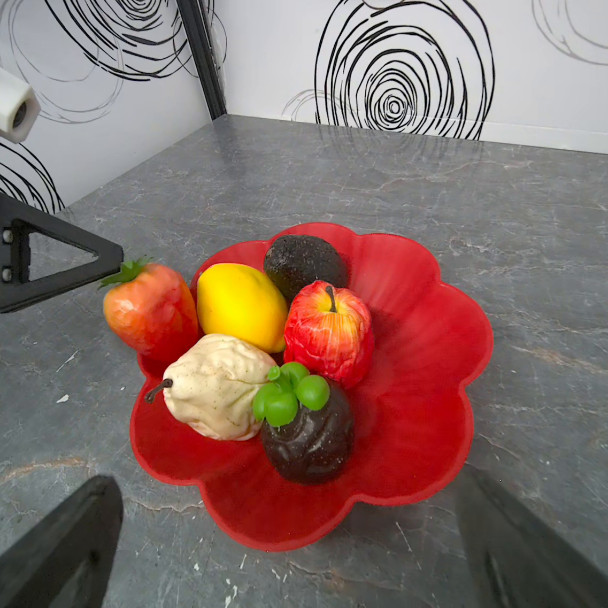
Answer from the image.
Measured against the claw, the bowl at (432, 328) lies right.
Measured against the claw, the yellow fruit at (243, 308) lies left.
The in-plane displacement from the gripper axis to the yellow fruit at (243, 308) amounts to 3.1 centimeters left and 5.2 centimeters down.
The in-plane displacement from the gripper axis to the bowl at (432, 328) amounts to 11.3 centimeters right and 6.3 centimeters down.
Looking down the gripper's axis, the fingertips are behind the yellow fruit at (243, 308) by 17.8 centimeters.
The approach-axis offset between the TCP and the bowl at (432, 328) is 16.6 centimeters.
